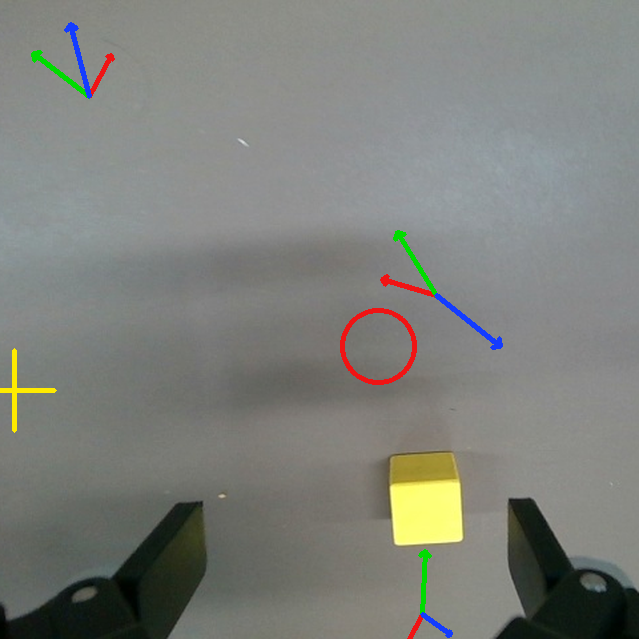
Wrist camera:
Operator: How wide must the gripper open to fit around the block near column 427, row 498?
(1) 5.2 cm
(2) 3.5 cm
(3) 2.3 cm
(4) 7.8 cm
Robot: (1)
